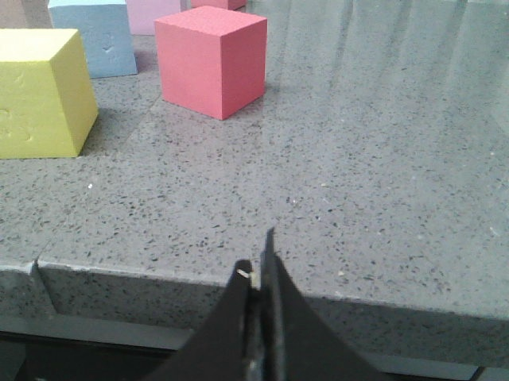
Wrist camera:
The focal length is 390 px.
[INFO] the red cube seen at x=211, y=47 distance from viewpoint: 26.5 cm
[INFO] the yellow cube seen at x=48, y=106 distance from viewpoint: 22.5 cm
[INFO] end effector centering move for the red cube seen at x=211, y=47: 3.2 cm left, then 6.3 cm up
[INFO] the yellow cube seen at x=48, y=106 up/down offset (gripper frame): 3.2 cm up
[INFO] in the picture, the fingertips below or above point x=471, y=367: above
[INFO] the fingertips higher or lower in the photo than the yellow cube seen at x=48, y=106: lower
